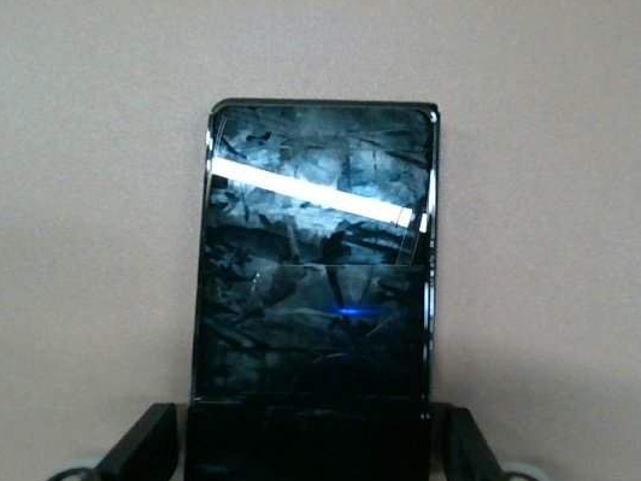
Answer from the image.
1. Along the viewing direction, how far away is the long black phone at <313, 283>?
Roughly 5.6 inches.
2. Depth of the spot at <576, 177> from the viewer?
Roughly 5.8 inches.
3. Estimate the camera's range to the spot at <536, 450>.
Roughly 5.6 inches.
